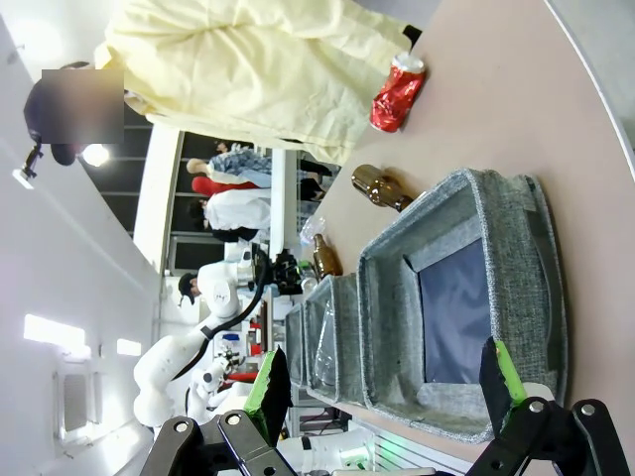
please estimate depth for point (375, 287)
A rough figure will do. 502 mm.
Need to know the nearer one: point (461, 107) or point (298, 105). Point (461, 107).
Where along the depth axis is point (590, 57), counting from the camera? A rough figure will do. 196 mm.
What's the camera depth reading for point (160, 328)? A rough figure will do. 5550 mm.
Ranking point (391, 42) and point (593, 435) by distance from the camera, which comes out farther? Point (391, 42).
